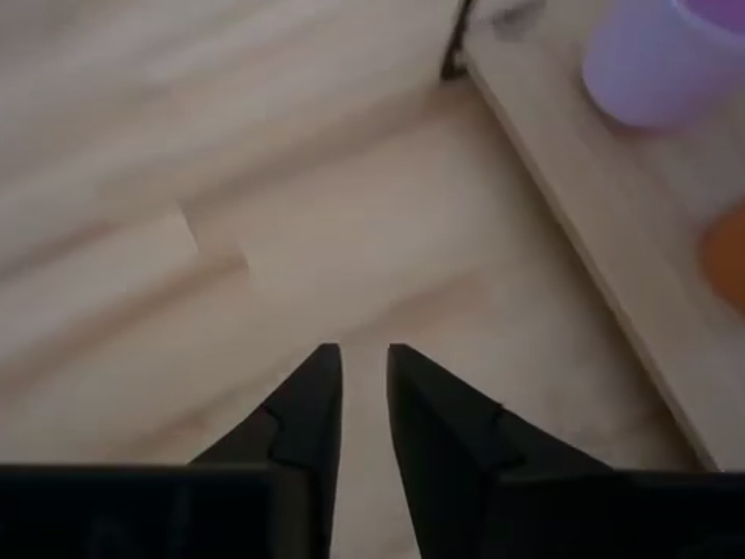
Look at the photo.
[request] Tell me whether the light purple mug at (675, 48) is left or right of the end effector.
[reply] right
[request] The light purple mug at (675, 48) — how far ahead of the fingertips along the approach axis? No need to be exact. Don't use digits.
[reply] nineteen centimetres
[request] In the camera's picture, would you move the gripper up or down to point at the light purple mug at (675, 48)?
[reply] up
